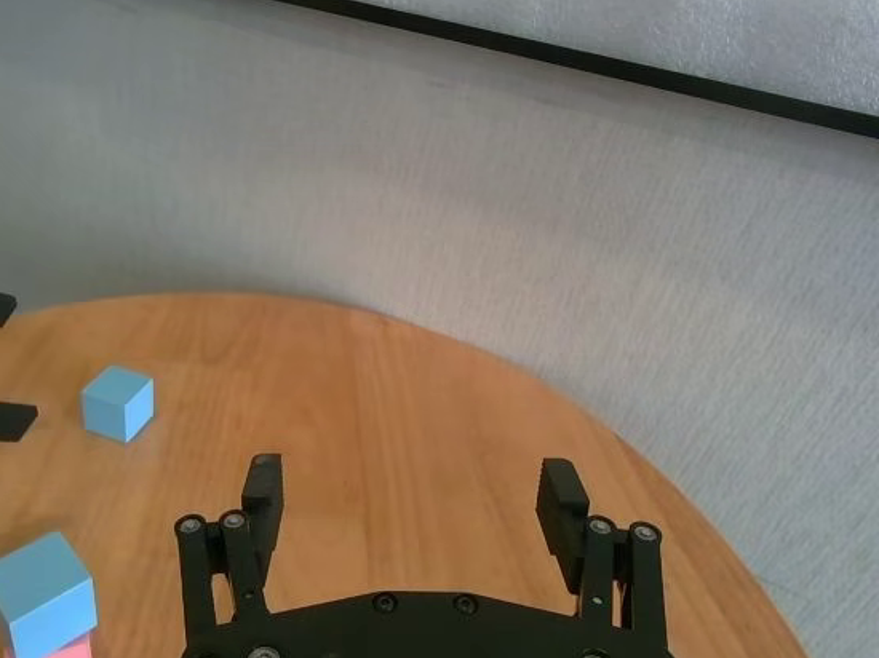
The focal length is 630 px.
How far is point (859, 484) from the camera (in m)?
0.46
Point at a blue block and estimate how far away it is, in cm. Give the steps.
Position in the image: (39, 585)
Edge pixels: (18, 549), (66, 645)
Size in pixels = √((66 - 18)² + (645 - 549)²) = 107 px
Physical size ≈ 4.1 cm
Distance from the camera = focal length · physical size / size in pixels = 630 · 4.1 / 107 = 24.1 cm
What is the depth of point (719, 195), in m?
0.42
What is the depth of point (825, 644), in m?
0.52
